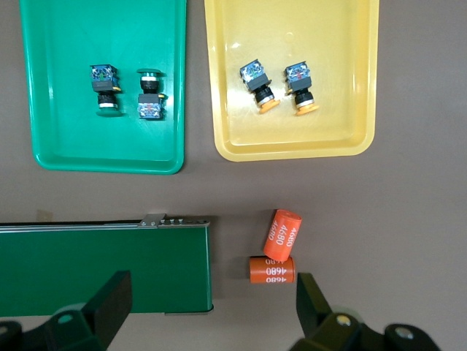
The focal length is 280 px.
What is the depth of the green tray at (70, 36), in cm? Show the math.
Actual span ≈ 24.7 cm
Edge pixels: (28, 87), (183, 87)
Span in the image = 183 - 28 = 155 px
Depth = focal length × actual span / span in the image = 280 × 24.7 / 155 = 44.6 cm
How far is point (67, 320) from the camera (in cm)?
10.4
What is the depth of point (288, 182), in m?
0.505
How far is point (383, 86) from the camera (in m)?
0.476
